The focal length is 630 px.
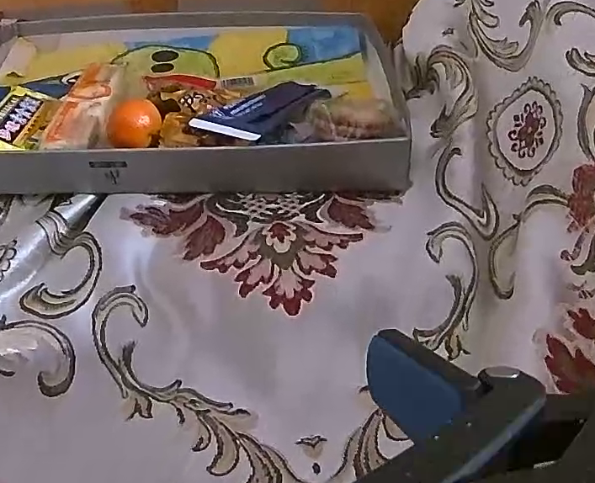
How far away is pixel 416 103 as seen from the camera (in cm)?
46.2

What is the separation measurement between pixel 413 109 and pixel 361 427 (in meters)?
0.261

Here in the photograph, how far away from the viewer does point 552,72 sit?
355mm

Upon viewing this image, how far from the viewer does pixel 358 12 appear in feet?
1.882

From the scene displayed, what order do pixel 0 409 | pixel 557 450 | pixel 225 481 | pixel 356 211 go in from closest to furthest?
pixel 557 450 < pixel 225 481 < pixel 0 409 < pixel 356 211

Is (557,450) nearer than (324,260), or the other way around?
(557,450)

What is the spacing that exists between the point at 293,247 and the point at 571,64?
0.203 m

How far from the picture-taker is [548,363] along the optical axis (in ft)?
0.789

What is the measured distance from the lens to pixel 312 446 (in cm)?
27.0

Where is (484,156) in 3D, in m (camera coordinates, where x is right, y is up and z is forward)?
(0.116, 0.050, 0.374)

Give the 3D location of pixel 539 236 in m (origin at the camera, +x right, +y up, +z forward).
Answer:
(0.125, 0.000, 0.308)

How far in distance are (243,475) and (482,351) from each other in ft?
0.426

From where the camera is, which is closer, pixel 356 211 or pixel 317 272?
pixel 317 272

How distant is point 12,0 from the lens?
0.548 meters

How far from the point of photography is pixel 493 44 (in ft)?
1.429

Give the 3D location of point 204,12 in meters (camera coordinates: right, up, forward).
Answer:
(-0.084, 0.216, 0.562)

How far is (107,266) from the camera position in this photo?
0.336 meters

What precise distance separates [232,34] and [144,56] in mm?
86

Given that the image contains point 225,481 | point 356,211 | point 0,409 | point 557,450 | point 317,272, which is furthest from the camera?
point 356,211

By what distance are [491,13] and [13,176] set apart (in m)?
0.367

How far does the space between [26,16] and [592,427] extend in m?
0.623

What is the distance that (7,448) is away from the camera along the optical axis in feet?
0.869

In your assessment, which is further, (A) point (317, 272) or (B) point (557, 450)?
(A) point (317, 272)
